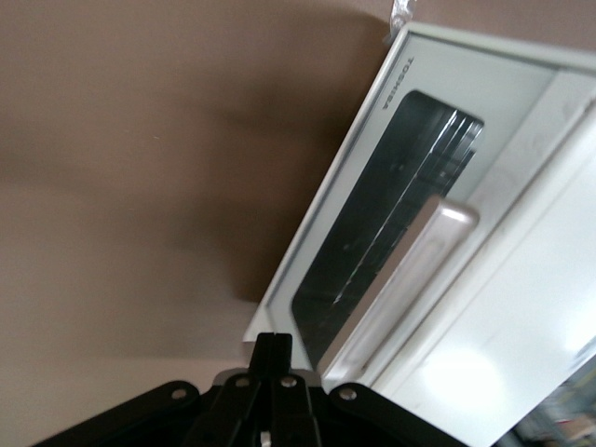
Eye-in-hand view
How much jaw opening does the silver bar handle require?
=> 2.5 cm
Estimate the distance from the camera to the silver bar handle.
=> 19.0 cm
